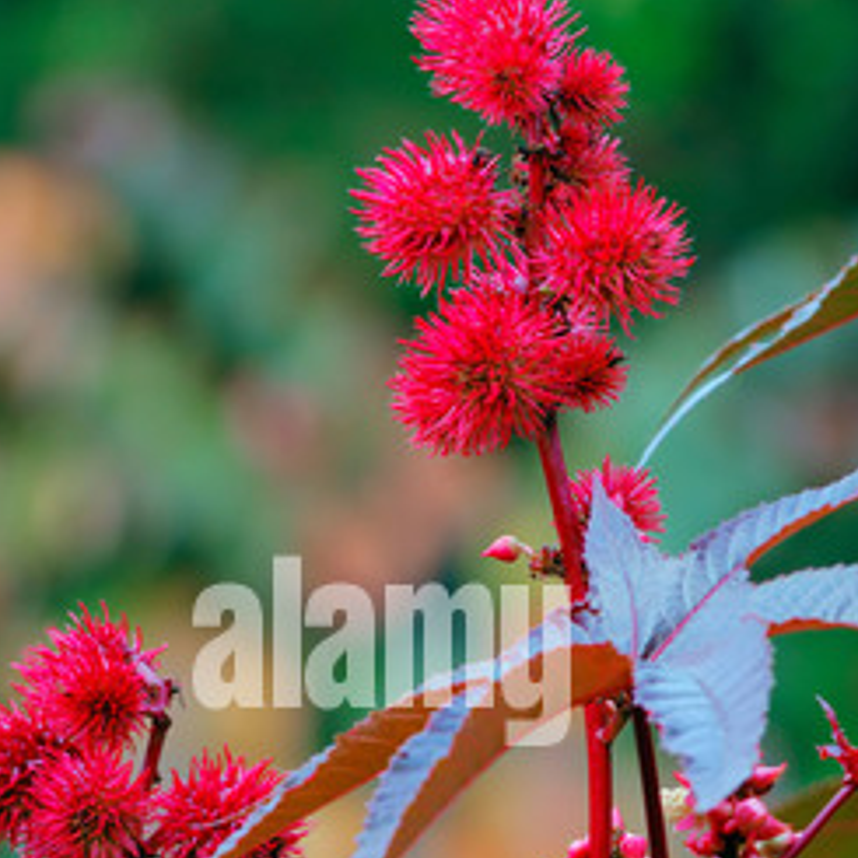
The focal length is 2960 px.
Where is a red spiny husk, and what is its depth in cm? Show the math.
Location: (495, 369)
Opposite edges: (393, 393), (607, 341)
Size in the image = sqrt((607 - 393)^2 + (393 - 341)^2) = 220 px
Real size ≈ 3.8 cm
Depth = focal length * real size / size in the image = 2960 * 3.8 / 220 = 51.1 cm
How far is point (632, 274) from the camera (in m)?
0.534
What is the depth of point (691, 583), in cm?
49.7
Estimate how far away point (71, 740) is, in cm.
52.2
